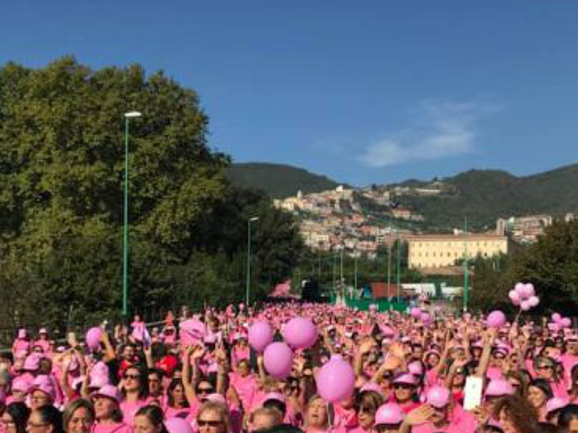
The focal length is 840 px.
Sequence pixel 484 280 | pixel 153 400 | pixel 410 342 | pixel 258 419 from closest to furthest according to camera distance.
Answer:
pixel 258 419, pixel 153 400, pixel 410 342, pixel 484 280

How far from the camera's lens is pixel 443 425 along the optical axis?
18.2 feet

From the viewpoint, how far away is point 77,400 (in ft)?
19.4

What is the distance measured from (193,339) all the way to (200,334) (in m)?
0.37

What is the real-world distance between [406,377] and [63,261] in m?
27.6

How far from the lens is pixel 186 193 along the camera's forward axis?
44.2 meters

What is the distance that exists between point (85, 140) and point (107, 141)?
1.23 m

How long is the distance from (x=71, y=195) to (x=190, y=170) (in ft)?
23.7

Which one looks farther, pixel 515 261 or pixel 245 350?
pixel 515 261

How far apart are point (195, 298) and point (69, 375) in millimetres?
31882

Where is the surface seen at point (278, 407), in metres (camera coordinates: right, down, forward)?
(-0.07, 1.36, 5.98)

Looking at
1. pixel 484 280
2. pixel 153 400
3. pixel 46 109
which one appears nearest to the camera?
pixel 153 400

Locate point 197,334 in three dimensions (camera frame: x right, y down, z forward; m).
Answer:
(-1.19, 1.54, 11.01)

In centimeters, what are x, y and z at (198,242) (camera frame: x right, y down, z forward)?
(-550, 159, 5203)

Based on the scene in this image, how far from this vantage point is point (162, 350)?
43.4ft

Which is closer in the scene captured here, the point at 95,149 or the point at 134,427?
the point at 134,427

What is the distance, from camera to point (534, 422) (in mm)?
5073

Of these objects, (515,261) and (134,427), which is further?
(515,261)

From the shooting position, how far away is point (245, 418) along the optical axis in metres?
7.94

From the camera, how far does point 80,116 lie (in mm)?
42182

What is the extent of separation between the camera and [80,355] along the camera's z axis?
10.7 meters

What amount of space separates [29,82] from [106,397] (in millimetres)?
39779

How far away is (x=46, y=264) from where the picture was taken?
3244cm
